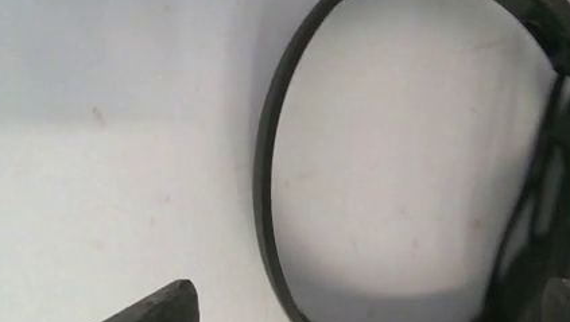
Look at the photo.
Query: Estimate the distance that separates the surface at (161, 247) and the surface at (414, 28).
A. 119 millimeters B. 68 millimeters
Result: A
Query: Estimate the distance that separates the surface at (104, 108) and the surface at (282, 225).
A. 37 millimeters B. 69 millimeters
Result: B
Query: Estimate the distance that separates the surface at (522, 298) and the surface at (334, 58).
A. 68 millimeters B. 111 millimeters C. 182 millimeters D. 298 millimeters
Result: B
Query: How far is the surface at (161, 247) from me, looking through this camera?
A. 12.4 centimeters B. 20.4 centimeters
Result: B
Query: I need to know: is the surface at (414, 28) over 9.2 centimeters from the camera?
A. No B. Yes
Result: B
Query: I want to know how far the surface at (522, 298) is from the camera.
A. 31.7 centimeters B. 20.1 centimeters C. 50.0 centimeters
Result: B
